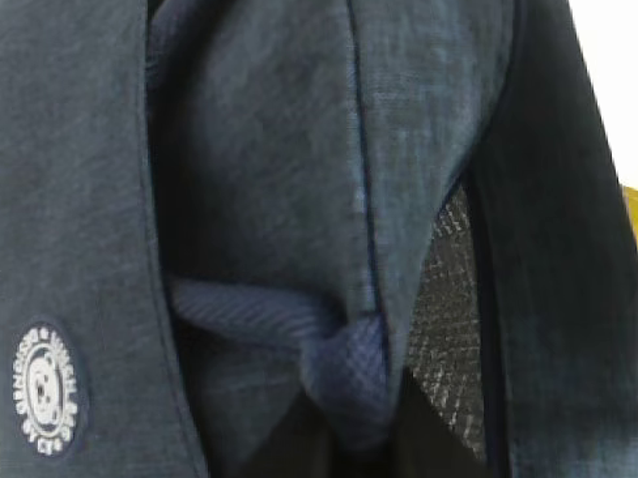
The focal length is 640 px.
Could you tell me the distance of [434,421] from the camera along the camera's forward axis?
0.313 ft

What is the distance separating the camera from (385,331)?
9.3 centimetres

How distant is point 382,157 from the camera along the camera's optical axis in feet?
0.319

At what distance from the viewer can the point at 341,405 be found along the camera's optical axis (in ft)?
0.306

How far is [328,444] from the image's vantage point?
3.44 inches

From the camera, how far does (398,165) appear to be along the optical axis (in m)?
0.098

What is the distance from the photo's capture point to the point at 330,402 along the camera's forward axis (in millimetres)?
97

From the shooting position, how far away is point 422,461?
0.082 metres

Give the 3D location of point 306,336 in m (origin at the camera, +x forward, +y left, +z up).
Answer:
(0.100, 0.002, -0.015)

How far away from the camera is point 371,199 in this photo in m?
0.096
